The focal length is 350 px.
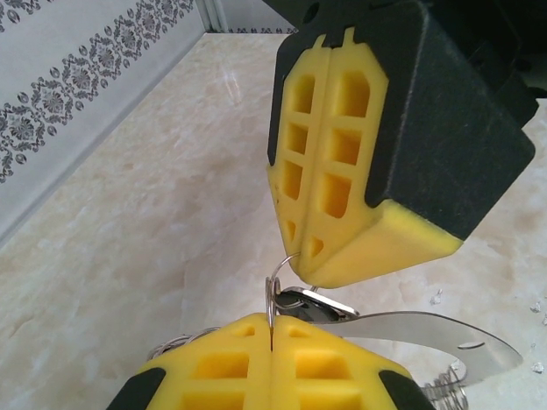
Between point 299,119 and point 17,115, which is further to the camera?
point 17,115

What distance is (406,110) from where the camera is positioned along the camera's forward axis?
2.54 inches

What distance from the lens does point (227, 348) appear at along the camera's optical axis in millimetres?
73

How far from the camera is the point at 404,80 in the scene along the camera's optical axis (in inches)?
2.54

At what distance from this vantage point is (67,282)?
37.0cm

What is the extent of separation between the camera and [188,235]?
380mm

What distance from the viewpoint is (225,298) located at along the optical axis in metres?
0.324

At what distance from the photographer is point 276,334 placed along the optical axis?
7.9 centimetres

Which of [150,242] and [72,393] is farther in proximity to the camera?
[150,242]

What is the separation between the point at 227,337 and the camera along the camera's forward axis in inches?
3.03

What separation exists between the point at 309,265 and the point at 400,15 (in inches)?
2.40

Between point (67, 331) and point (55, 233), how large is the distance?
143 millimetres

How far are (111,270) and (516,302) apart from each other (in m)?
0.382

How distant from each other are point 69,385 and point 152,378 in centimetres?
31.3

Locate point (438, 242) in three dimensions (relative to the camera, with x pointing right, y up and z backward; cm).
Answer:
(4.0, -0.9, -8.3)

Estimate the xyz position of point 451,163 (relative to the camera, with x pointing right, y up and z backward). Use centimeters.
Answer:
(3.9, 0.9, -7.6)

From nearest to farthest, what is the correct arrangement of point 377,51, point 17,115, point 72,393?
point 377,51 < point 72,393 < point 17,115

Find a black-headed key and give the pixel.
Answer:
[304, 301]
